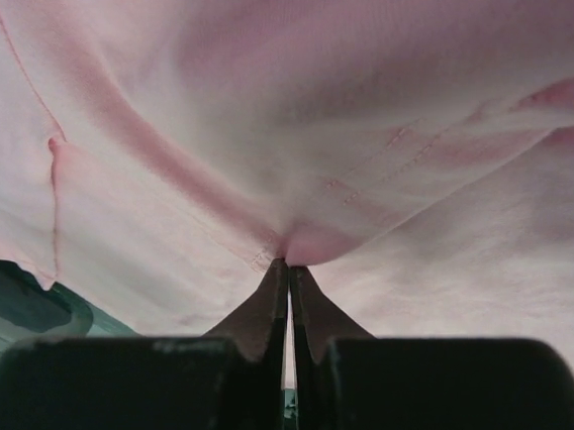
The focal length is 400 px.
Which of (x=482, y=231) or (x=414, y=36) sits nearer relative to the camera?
(x=414, y=36)

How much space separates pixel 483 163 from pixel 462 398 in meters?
0.07

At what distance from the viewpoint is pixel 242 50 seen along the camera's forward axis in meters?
0.09

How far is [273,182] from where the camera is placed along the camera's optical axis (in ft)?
0.41

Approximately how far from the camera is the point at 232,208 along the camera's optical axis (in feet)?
0.50

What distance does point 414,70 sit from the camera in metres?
0.07

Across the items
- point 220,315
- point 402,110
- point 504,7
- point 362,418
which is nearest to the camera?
point 362,418

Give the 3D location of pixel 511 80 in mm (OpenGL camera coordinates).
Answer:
(39, 23, -67)

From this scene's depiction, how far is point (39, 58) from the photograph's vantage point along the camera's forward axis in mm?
123

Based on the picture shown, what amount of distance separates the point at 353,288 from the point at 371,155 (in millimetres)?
76

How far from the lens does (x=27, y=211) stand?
26.6 centimetres

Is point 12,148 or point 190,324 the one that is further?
point 190,324

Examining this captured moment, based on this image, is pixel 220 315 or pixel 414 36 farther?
pixel 220 315

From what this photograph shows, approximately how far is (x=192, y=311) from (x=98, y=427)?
0.926ft

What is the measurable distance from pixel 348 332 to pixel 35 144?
0.548 feet

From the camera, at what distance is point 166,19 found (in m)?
0.09

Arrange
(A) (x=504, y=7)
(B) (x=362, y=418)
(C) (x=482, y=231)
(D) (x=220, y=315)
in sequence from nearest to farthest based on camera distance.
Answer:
1. (B) (x=362, y=418)
2. (A) (x=504, y=7)
3. (C) (x=482, y=231)
4. (D) (x=220, y=315)

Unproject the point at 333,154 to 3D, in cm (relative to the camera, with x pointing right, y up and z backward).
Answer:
(1.2, 1.6, -10.4)

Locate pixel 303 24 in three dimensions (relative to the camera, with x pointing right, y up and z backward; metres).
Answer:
(0.003, 0.036, -0.075)

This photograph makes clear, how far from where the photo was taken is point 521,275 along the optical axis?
109mm

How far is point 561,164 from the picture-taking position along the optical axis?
0.259ft

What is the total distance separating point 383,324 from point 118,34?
14.6cm

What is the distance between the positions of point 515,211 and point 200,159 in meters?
0.10
